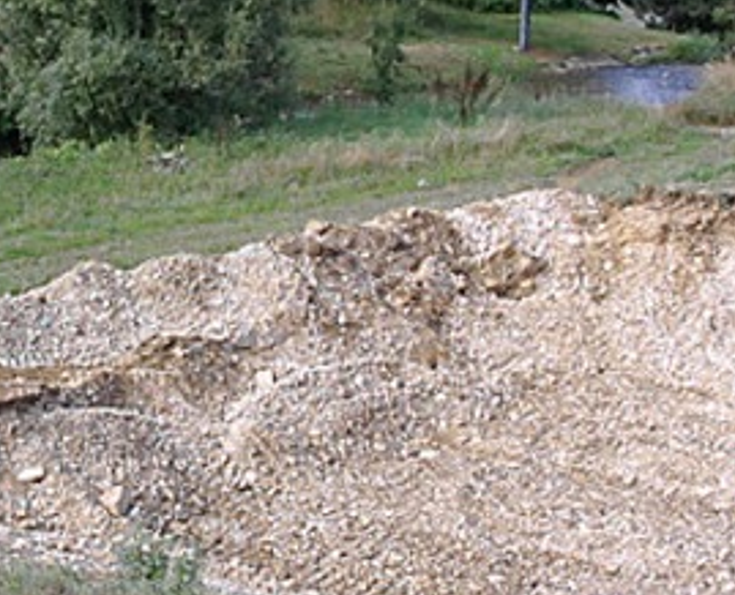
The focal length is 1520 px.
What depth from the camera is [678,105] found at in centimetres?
2641

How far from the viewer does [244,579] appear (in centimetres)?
870

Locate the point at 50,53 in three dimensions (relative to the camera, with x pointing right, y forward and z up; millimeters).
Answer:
(-4778, 22578, 3687)

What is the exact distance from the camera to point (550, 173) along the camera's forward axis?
20032 mm

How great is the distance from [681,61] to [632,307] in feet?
98.4

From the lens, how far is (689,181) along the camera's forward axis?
1701cm

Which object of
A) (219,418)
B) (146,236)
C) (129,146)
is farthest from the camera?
(129,146)

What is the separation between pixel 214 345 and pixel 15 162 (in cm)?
905

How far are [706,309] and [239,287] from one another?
13.7ft

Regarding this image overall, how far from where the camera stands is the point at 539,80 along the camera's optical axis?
3704 cm

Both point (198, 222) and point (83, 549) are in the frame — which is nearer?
point (83, 549)

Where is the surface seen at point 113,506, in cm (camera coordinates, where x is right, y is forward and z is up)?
(-157, 935, -129)

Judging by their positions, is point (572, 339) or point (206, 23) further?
point (206, 23)

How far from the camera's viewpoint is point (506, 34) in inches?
1778

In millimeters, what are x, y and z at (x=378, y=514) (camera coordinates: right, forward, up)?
(65, 9648, -1372)

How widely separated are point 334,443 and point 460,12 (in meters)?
38.4

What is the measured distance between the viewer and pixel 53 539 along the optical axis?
8.69m

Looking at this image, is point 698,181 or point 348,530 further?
point 698,181

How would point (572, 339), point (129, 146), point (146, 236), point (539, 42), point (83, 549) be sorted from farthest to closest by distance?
point (539, 42) > point (129, 146) > point (146, 236) > point (572, 339) > point (83, 549)

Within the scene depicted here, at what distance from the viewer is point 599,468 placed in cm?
1088

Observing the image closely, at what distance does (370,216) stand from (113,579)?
34.3 feet

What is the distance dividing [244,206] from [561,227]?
164 inches

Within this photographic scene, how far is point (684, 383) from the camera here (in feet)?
41.9
